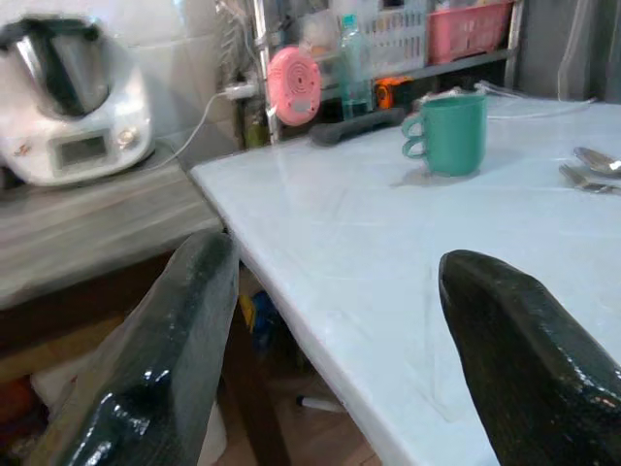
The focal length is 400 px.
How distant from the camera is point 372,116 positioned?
78.4cm

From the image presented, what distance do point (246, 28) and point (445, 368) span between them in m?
0.85

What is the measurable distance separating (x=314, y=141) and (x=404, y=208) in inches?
14.84

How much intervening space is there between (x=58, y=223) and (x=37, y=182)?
0.728ft

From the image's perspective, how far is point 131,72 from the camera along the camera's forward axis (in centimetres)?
84.9

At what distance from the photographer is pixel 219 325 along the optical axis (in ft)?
0.28

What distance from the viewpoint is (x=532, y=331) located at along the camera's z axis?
64mm

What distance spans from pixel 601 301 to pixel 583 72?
94.7 cm

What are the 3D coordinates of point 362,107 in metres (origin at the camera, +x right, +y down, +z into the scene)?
(0.111, -0.274, 0.868)

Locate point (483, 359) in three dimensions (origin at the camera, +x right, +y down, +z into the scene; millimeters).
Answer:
(35, 26, 80)

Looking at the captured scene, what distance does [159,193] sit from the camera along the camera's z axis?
66.9 cm

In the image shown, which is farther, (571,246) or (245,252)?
(245,252)

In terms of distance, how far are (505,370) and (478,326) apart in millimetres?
12

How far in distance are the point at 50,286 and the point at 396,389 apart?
1.369ft

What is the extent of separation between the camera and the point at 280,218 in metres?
0.48

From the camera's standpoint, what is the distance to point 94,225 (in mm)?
579

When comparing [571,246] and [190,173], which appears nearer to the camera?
[571,246]

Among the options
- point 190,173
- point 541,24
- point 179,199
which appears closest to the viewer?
point 179,199

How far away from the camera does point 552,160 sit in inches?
19.77

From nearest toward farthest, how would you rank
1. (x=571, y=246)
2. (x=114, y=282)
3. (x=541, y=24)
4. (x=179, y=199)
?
(x=571, y=246) → (x=114, y=282) → (x=179, y=199) → (x=541, y=24)

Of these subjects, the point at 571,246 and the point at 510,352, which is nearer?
the point at 510,352

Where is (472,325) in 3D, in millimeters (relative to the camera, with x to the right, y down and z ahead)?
(35, 21, 86)

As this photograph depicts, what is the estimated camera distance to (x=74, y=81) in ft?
2.54
